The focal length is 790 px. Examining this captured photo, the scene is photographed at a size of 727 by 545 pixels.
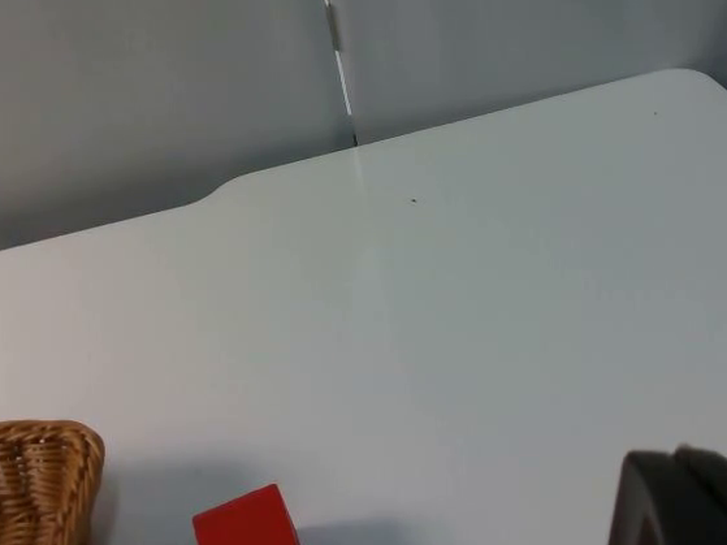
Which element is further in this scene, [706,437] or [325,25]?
[325,25]

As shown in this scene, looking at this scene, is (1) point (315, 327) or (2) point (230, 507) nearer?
(2) point (230, 507)

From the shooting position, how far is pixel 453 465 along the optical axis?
1.603 feet

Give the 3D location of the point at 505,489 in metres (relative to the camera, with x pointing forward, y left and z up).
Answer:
(0.469, -0.084, -0.129)

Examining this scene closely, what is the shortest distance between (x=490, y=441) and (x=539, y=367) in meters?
0.070

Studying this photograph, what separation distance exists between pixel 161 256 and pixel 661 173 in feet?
1.464

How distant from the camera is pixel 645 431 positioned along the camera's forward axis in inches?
19.03

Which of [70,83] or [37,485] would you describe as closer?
[37,485]

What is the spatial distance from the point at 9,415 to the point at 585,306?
43.3cm

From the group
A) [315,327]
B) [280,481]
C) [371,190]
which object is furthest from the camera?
[371,190]

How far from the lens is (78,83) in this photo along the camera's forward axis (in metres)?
0.770

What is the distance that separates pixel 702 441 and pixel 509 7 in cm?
48.1

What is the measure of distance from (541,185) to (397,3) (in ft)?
0.750

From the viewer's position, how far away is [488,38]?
0.801 metres

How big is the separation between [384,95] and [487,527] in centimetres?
50.1

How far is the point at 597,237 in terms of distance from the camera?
0.635 m

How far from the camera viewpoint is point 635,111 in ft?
2.536

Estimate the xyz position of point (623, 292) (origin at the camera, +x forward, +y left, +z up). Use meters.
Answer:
(0.580, -0.190, -0.014)

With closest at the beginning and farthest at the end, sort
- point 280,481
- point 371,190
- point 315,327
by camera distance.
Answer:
point 280,481
point 315,327
point 371,190

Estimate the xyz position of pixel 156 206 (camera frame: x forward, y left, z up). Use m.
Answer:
(0.869, 0.225, 0.072)

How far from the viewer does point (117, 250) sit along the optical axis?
2.446 feet

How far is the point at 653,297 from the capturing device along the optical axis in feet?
1.876

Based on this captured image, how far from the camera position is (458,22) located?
2.587 ft
